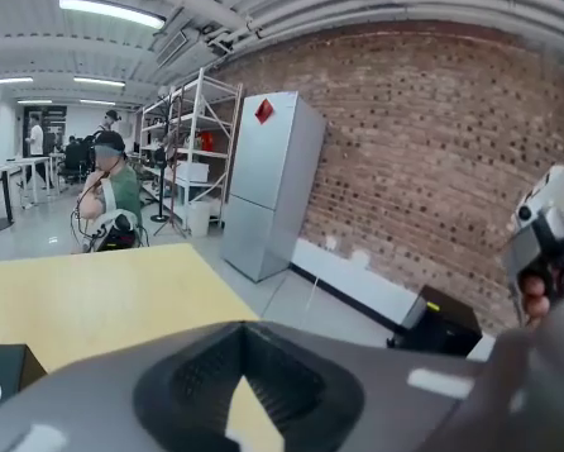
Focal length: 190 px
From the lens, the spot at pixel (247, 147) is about 5ft away.
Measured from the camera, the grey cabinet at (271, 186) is 5ft away.
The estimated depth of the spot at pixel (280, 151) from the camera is 4ft.
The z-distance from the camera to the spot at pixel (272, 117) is 4ft.
